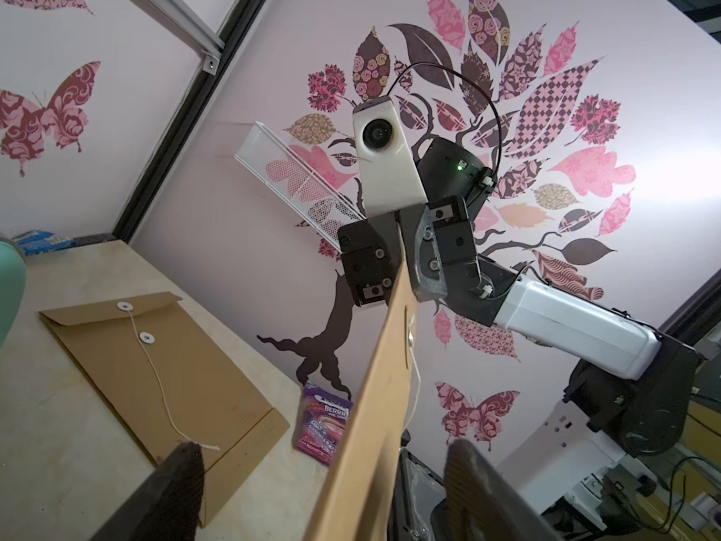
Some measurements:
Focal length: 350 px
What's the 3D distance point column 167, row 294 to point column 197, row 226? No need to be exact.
Straight-line distance, point column 167, row 294 to point column 197, row 226: 17 centimetres.

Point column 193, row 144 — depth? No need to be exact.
From the lens, point column 193, row 144 is about 72 centimetres away.

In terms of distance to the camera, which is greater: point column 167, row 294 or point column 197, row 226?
Comparing how far point column 167, row 294 and point column 197, row 226 are from the camera, the farther is point column 197, row 226.

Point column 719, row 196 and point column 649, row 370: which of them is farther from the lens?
Ranking point column 719, row 196 and point column 649, row 370 by depth, the farther comes out as point column 719, row 196.

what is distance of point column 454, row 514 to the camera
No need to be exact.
Looking through the camera, point column 454, row 514 is about 10 centimetres away.

